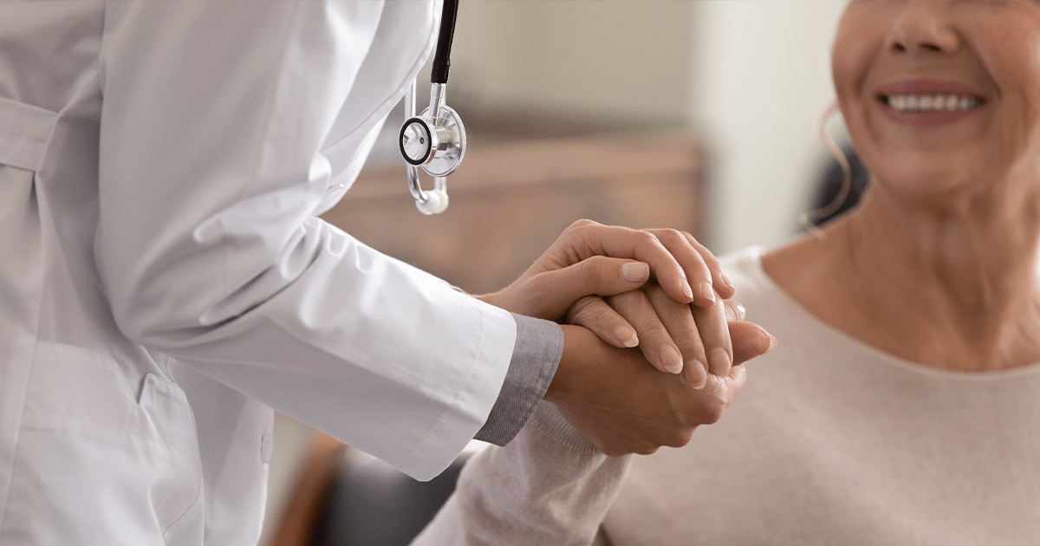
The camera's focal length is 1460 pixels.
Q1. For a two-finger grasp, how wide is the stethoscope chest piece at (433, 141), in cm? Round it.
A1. 4 centimeters

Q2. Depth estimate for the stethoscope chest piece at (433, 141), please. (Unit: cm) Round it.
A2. 90 centimeters

